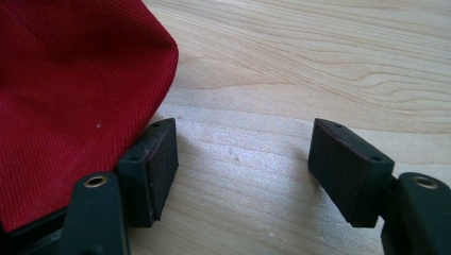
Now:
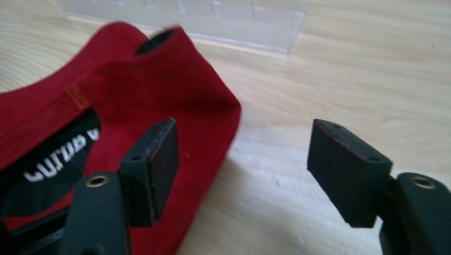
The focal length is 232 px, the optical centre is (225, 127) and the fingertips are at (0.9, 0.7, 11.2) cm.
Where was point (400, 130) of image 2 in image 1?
[379, 86]
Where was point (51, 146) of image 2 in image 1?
out of view
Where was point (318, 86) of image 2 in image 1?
[284, 37]
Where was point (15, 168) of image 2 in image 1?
out of view
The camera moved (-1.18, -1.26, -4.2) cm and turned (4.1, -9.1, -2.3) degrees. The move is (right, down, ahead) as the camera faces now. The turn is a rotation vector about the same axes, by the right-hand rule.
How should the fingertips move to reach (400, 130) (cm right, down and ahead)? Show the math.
In image 1: (379, 86)
Lens distortion: small
Corrected for the turn = (379, 86) rotated by (-4.1, 9.1, 2.3) degrees = (438, 106)
Parallax in x = 438 - 400 = 38 px
Pixels from centre = 438 - 225 = 213 px
Depth = (focal length * move right - pixels from centre * move ahead) / parallax = (232 * (-1.18) - 213 * (-4.2)) / 38 = (-273.76 - (-894.6)) / 38 = 620.84 / 38 = 16.3 cm
Right of the camera: about 12.5 cm
Down from the camera: about 0.2 cm
Offset = (right, down, depth) - fingertips = (12.5, 0.2, 16.3) - (0.9, 0.7, 11.2) = (11.6, -0.5, 5.1) cm
Between the fingers? no
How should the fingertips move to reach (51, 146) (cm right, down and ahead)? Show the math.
In image 1: out of view, so can't triangulate
Depth: about 17.5 cm
Right of the camera = (x - centre x) * depth / focal length = (51 - 225) * 17.5 / 232 = -13.1 cm
Down from the camera = (y - centre y) * depth / focal length = (146 - 127) * 17.5 / 232 = 1.4 cm
Offset = (right, down, depth) - fingertips = (-13.1, 1.4, 17.5) - (0.9, 0.7, 11.2) = (-14.0, 0.7, 6.3) cm
Between the fingers? no
